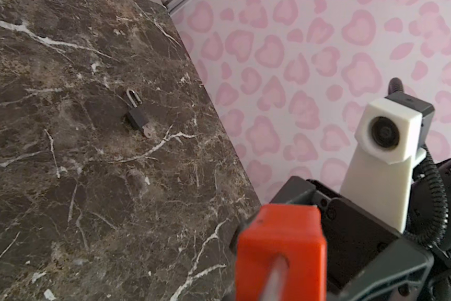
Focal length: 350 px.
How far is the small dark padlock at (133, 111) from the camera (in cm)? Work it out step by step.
Actual size ≈ 6.8 cm
Edge pixels: (126, 90), (141, 132)
Size in pixels = √((141 − 126)² + (132 − 90)²) = 45 px
Distance from the camera = focal length × actual size ÷ size in pixels = 350 × 6.8 ÷ 45 = 52.9 cm
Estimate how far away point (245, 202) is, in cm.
70.7
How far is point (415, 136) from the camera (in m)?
0.22
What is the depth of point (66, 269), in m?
0.34
